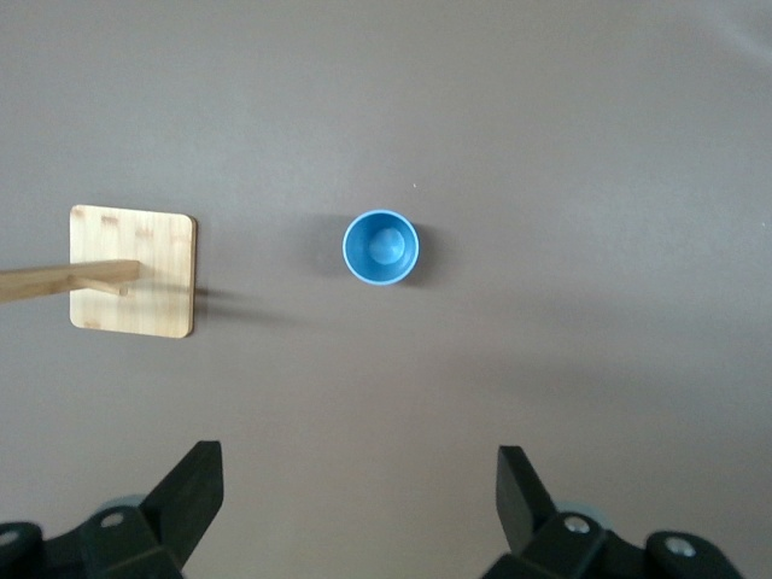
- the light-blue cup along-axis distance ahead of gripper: 43.0 cm.
